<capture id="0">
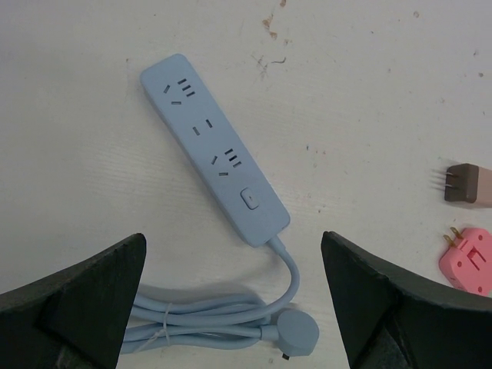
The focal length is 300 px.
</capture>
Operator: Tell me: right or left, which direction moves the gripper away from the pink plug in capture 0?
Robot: Left.
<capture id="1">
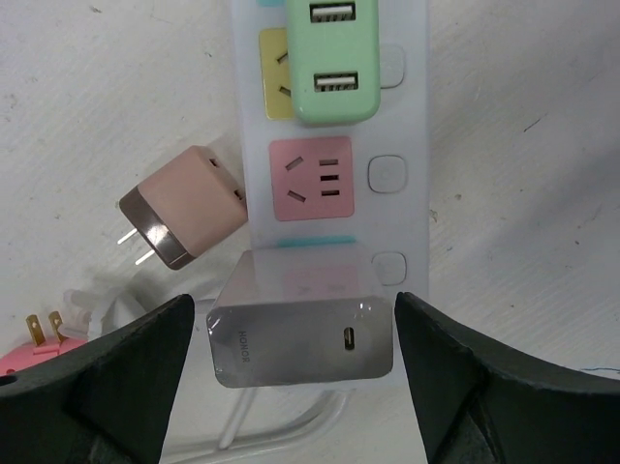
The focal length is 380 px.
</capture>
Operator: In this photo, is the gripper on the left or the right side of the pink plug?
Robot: Right.
